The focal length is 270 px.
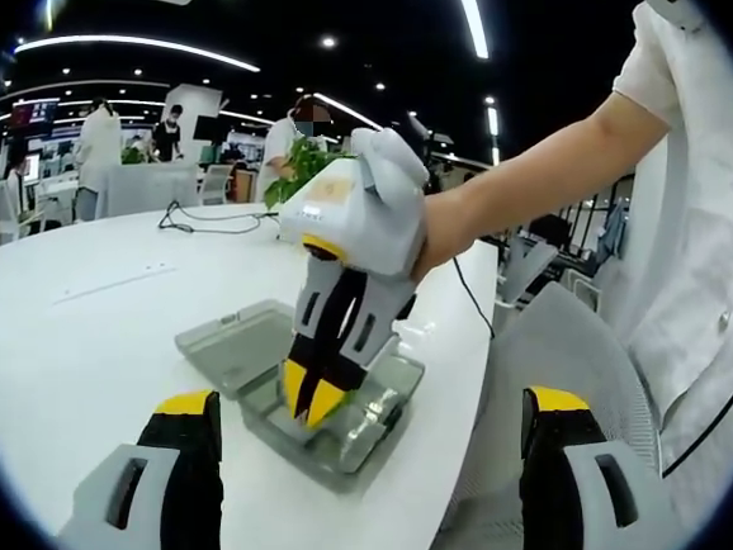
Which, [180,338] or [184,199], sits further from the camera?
[184,199]

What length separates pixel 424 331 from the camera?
0.433 meters

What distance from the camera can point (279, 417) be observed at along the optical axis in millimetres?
216

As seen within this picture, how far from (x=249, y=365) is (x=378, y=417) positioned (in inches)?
5.55

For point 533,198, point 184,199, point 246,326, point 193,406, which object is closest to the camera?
point 193,406

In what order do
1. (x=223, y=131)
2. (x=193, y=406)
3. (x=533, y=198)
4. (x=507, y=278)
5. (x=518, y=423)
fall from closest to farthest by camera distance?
(x=193, y=406) → (x=533, y=198) → (x=518, y=423) → (x=507, y=278) → (x=223, y=131)

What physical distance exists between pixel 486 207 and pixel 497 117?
16.105ft

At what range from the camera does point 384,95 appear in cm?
398.5

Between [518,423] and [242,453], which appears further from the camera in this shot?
[518,423]

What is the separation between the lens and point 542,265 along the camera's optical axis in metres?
1.094

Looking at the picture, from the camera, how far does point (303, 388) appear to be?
17.7 cm

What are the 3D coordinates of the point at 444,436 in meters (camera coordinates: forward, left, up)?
(0.232, -0.080, -0.167)

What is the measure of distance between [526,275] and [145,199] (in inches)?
70.26

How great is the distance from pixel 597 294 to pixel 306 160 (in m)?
2.486

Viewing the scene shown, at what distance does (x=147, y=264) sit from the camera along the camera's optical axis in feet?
1.351

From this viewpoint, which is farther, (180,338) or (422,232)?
(180,338)

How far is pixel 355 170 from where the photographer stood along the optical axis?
0.130 m

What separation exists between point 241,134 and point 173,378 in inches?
217.50

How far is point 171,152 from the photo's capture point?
2.878m

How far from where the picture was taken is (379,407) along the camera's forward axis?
0.845 feet

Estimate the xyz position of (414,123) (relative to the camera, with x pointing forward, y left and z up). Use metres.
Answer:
(1.895, -0.383, 1.228)

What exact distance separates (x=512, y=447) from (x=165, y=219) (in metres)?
1.038

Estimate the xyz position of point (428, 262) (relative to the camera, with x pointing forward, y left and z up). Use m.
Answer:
(0.181, -0.042, 0.008)
